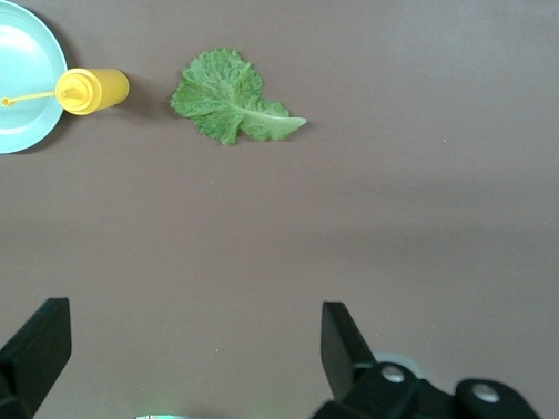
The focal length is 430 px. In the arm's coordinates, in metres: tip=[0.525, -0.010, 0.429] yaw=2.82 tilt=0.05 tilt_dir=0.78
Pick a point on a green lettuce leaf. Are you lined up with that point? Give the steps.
Green lettuce leaf: at (219, 92)
Where the gripper would land: (224, 147)
Offset right in the picture ≈ -0.005 m
Offset up in the picture ≈ 0.075 m
Picture right, in the arm's axes = (cos(yaw), sin(yaw)) = (cos(2.82), sin(2.82)) = (-0.949, 0.316)
Picture up, in the arm's axes = (-sin(yaw), cos(yaw)) = (-0.316, -0.949)
Move = offset right × picture right + offset up × picture up = -0.005 × (-0.949, 0.316) + 0.075 × (-0.316, -0.949) = (-0.019, -0.073) m
Target = tip + move = (0.525, -0.010) + (-0.019, -0.073) = (0.506, -0.083) m
Length of the move = √((-0.019)² + (-0.073)²) = 0.075 m
Lined up (within 0.02 m)? 0.075 ≥ 0.02, so no
